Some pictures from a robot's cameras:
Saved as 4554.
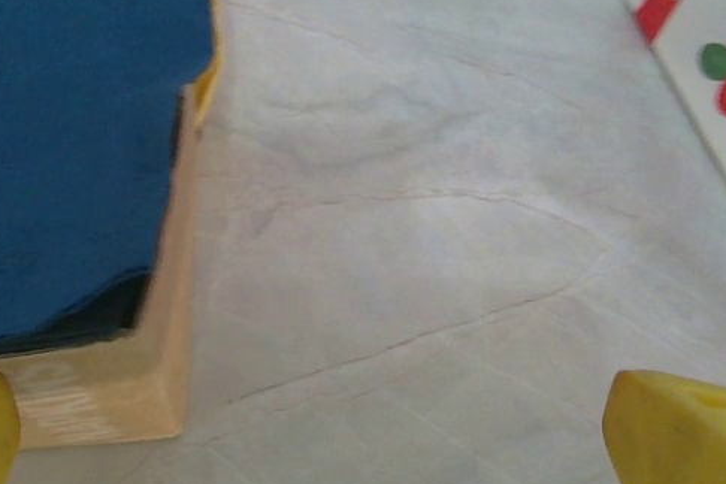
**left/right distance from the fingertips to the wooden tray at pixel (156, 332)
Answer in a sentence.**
Laterally, the wooden tray at pixel (156, 332) lies away from the gripper tips by 2.5 cm left.

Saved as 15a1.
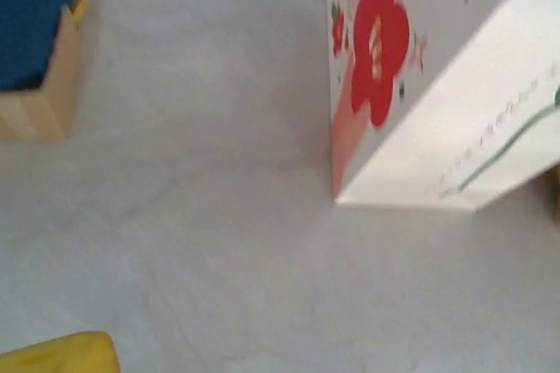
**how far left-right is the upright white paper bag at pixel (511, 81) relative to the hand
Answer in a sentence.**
Seen from the wrist camera, the upright white paper bag at pixel (511, 81) is offset from the fingertips by 7.0 cm right.

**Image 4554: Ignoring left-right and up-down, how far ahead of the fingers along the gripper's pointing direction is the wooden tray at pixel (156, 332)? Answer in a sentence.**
The axial distance from the jaws to the wooden tray at pixel (156, 332) is 0.7 cm.

